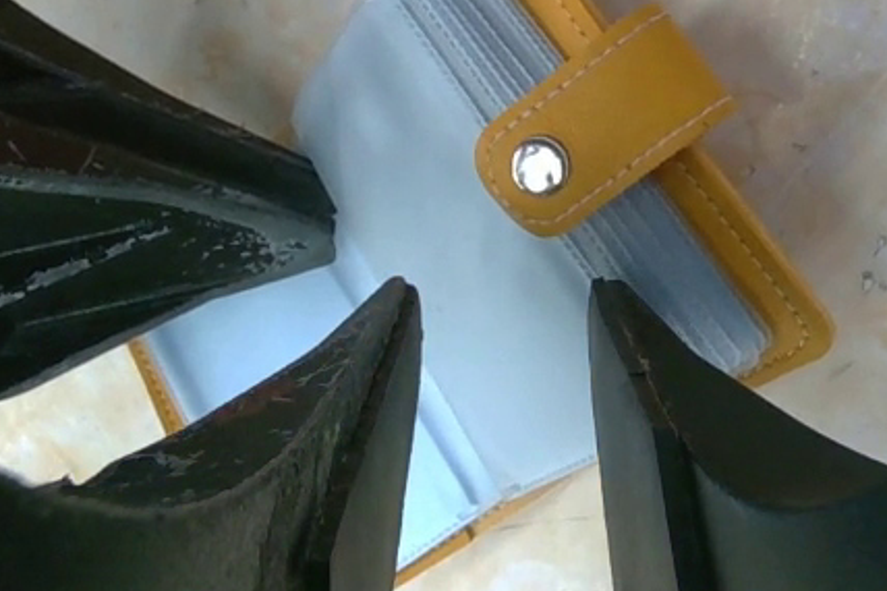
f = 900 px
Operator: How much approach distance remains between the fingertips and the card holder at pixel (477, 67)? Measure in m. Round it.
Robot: 0.04 m
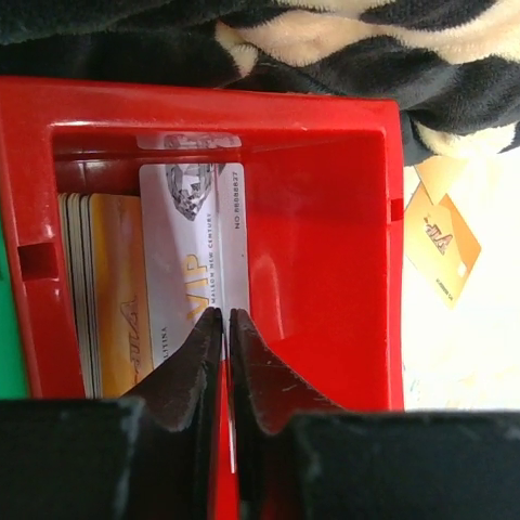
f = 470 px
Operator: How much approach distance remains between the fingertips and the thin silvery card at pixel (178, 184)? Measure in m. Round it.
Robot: 0.05 m
